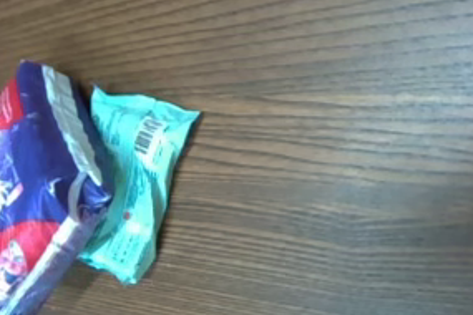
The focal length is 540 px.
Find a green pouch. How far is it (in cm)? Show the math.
Position in the image: (141, 125)
Edges: (96, 267), (147, 99)
Size in pixels = sqrt((147 - 96)^2 + (267 - 99)^2) = 176 px
True size ≈ 12.0 cm
Distance from the camera = focal length * true size / size in pixels = 540 * 12.0 / 176 = 36.8 cm
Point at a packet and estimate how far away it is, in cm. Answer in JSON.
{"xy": [27, 193], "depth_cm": 30.8}
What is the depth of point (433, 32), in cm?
31.2
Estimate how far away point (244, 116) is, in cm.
35.8
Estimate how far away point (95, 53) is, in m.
0.41
